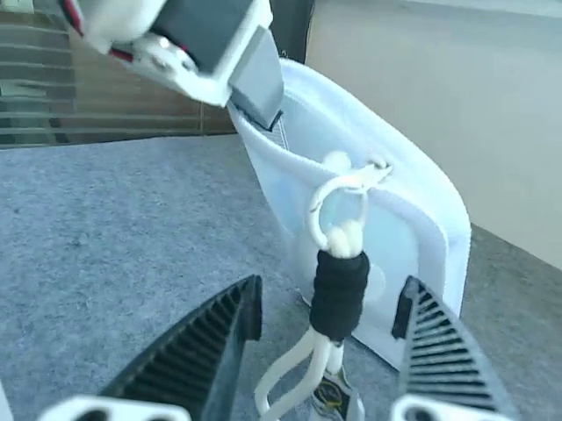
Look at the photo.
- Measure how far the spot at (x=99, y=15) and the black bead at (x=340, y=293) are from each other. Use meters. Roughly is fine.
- 0.11 m
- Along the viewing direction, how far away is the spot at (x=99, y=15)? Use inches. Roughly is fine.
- 4 in
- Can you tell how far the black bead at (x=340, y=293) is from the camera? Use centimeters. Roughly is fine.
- 13 cm
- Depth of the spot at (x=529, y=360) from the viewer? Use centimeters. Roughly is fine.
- 30 cm
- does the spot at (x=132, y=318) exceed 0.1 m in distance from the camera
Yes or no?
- yes
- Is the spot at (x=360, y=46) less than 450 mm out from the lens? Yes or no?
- no
